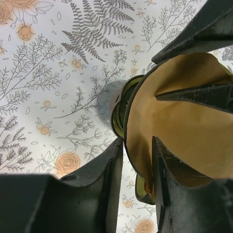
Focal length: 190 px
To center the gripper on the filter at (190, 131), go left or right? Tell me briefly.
Pretty sure it's right.
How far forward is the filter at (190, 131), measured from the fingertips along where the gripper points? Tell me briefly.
About 1.5 cm.
